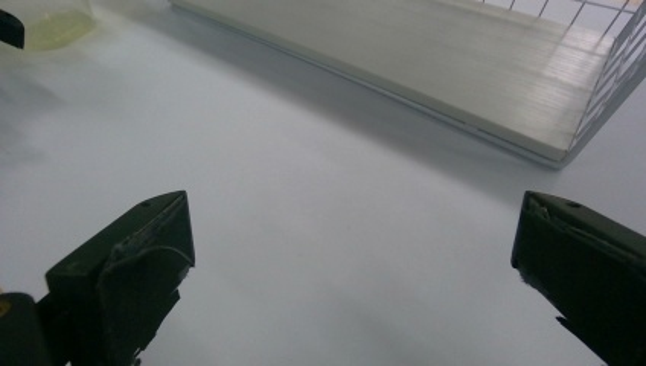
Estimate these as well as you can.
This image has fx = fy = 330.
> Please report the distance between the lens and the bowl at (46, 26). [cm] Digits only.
29.8
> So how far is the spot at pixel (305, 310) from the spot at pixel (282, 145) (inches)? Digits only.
4.4
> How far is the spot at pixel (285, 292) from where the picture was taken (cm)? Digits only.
16.8
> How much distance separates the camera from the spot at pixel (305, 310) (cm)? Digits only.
16.2
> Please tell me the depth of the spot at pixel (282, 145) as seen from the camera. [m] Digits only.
0.227
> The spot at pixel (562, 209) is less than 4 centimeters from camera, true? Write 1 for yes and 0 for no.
0
